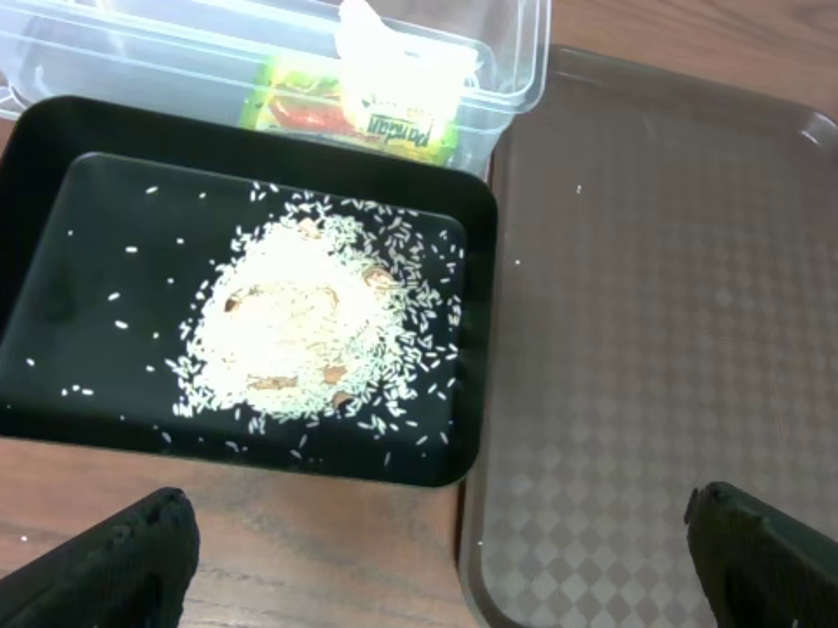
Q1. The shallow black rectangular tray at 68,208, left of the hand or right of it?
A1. left

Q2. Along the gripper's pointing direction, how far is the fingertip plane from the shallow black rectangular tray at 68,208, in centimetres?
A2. around 25.4 cm

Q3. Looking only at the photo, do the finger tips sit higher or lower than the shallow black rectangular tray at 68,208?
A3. lower

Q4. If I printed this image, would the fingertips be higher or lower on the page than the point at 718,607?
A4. higher

